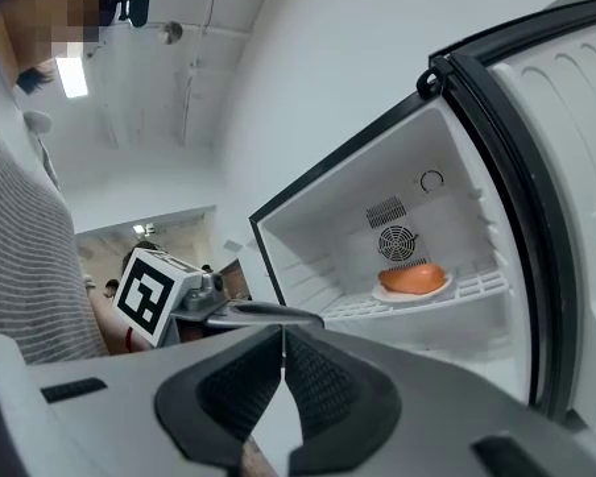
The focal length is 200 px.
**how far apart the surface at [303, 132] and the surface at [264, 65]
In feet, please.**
2.7 ft

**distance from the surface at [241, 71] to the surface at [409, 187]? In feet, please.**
7.2 ft

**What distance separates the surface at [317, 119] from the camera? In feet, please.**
3.9 ft

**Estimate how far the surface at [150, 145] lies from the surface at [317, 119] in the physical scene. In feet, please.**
8.5 ft

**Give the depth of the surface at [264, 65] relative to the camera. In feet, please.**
4.5 ft

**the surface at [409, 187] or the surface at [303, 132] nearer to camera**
the surface at [409, 187]

